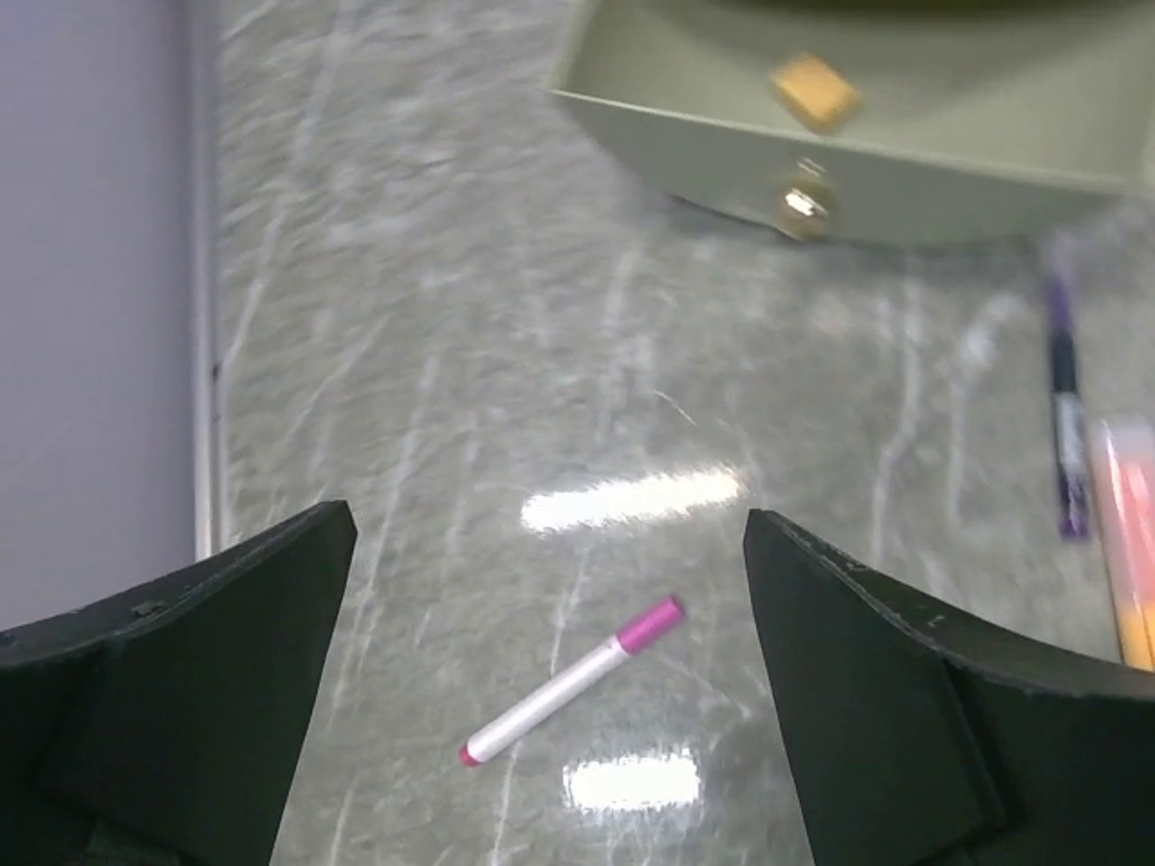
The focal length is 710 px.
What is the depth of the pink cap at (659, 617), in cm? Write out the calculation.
True size ≈ 3.2 cm
Endpoints: (623, 645), (679, 603)
Size in the image = √((679 − 623)² + (645 − 603)²) = 70 px
Depth = focal length × true size ÷ size in the image = 710 × 3.2 ÷ 70 = 32.5 cm
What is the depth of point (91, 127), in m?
0.41
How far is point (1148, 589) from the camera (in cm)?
27.1
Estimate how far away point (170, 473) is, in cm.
41.7
